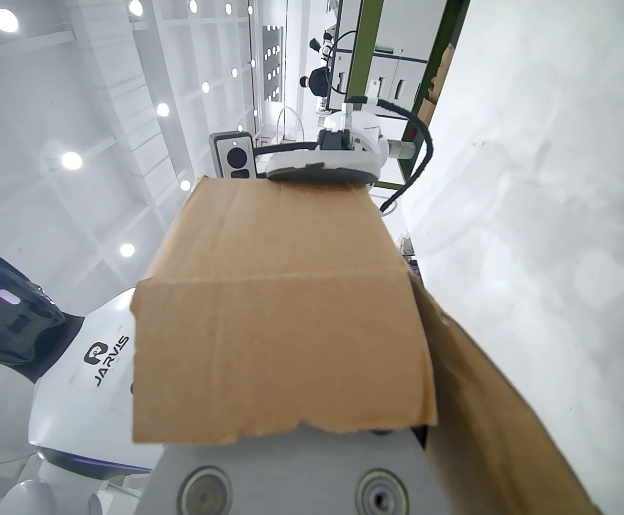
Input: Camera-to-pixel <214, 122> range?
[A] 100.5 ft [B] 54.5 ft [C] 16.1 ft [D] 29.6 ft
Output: C
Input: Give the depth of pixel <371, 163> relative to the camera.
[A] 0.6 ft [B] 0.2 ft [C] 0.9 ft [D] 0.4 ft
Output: D
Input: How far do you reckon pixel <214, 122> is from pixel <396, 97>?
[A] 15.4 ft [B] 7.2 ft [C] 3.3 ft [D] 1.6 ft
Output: A
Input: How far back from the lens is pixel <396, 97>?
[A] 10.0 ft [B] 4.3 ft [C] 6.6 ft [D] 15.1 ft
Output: B
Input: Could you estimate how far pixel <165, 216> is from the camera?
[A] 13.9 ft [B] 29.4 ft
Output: A
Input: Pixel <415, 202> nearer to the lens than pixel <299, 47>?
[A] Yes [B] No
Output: A
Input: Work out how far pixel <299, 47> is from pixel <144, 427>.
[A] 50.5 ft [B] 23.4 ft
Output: B
